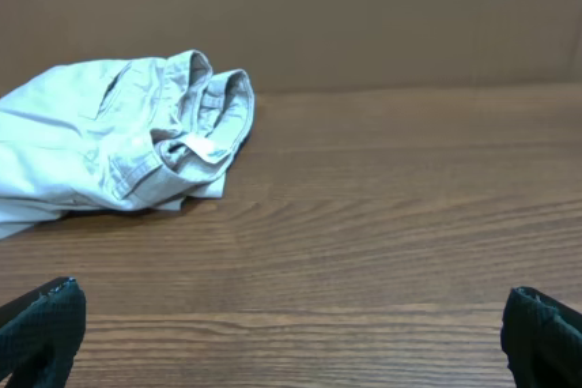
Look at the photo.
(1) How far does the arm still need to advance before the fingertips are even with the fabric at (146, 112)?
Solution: I'd say 36.4 cm.
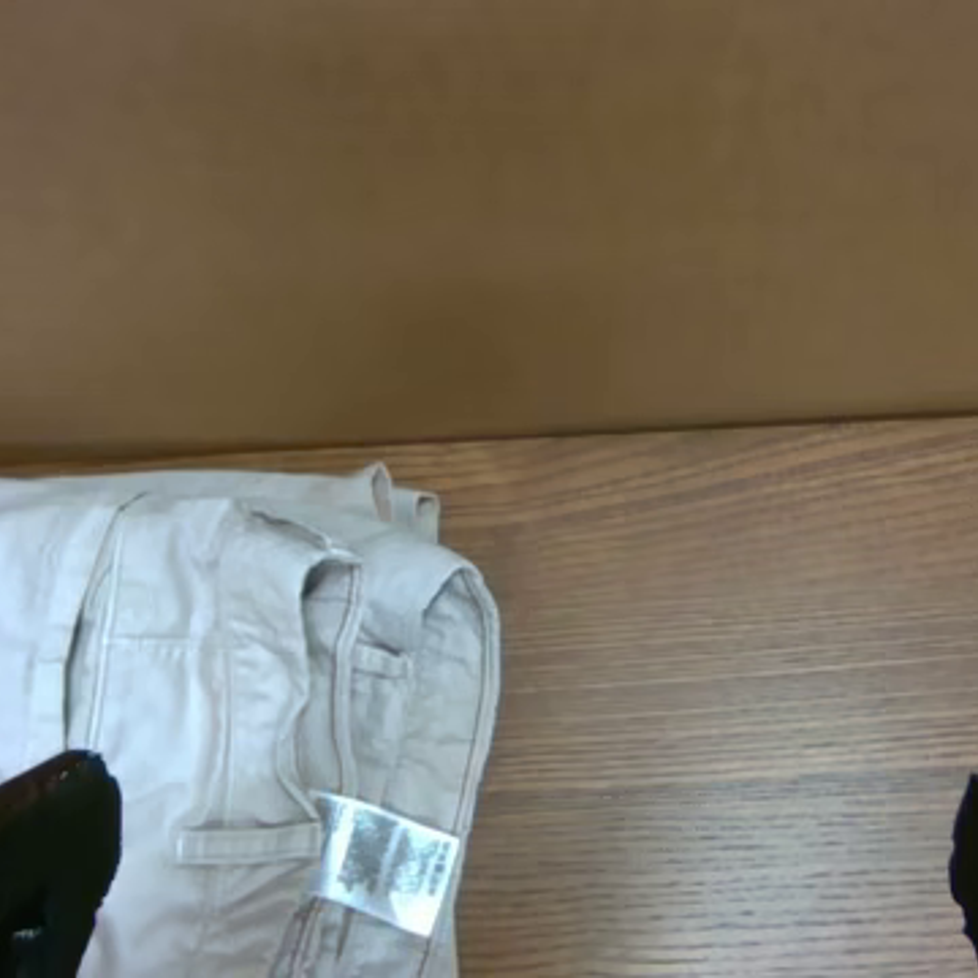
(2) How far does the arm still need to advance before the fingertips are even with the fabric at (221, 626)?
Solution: I'd say 20.4 cm.
